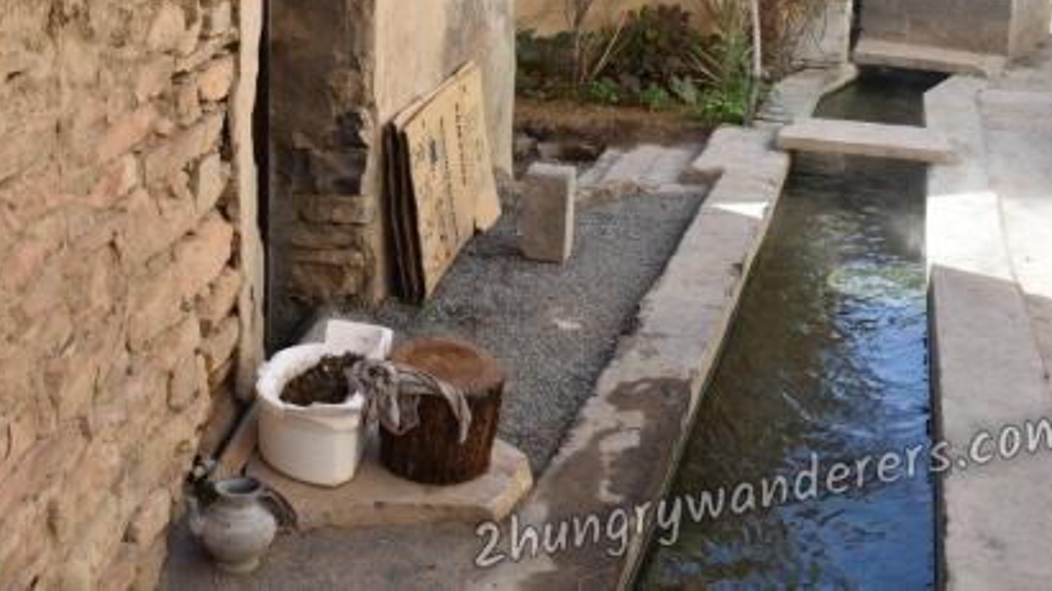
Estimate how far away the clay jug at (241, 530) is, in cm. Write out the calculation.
Edge pixels: (235, 476), (235, 573)
True size ~ 25.7 cm
Size in the image = 573 - 476 = 97 px
Focal length ~ 1390 px
Distance = focal length * true size / size in the image = 1390 * 25.7 / 97 = 368.3 cm
